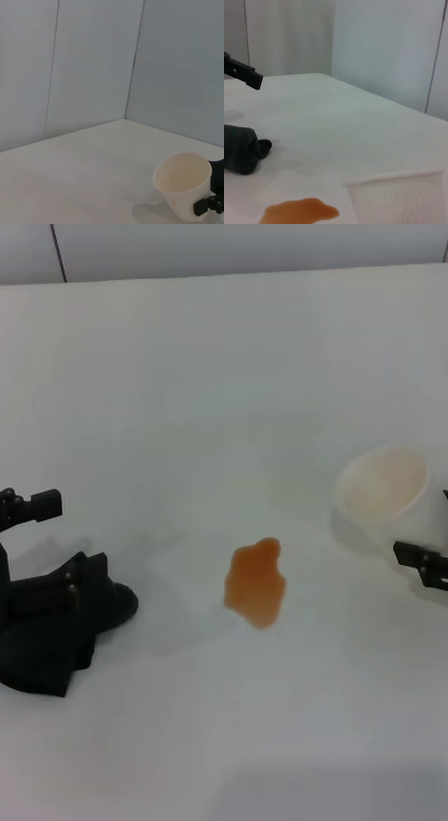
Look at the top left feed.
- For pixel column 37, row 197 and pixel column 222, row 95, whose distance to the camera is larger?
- pixel column 222, row 95
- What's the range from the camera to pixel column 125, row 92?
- 90.3cm
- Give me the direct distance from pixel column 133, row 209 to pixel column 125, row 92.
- 52.6cm
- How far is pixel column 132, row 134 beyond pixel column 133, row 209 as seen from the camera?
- 37.7cm
